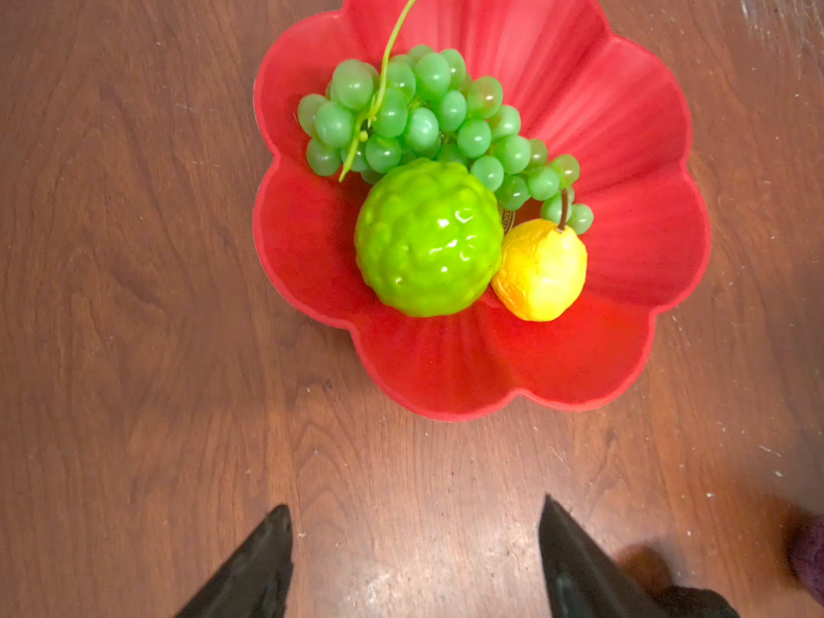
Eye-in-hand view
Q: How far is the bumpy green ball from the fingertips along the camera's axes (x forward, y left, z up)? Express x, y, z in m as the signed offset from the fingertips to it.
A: (0.065, -0.005, 0.087)
